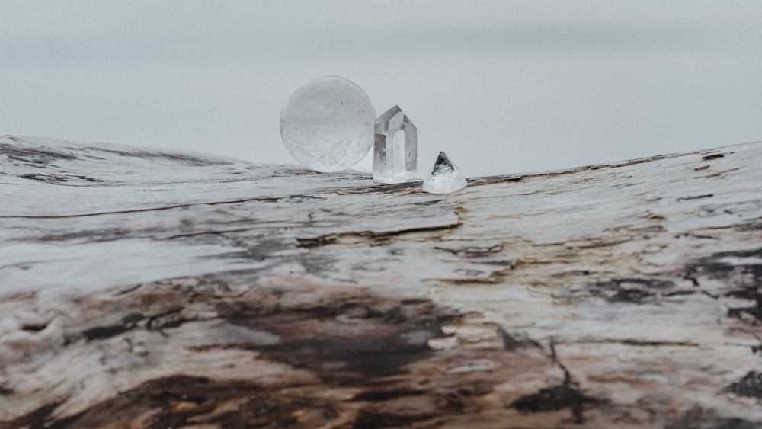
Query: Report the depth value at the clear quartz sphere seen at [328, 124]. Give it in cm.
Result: roughly 71 cm
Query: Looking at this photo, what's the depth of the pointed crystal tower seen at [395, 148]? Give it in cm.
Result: roughly 70 cm
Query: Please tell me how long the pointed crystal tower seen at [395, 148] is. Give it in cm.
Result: roughly 5 cm
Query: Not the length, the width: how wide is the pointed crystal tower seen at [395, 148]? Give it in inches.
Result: roughly 1 in
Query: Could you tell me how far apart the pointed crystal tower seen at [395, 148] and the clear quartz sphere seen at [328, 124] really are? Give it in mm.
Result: roughly 49 mm
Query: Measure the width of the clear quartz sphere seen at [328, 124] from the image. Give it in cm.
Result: roughly 6 cm
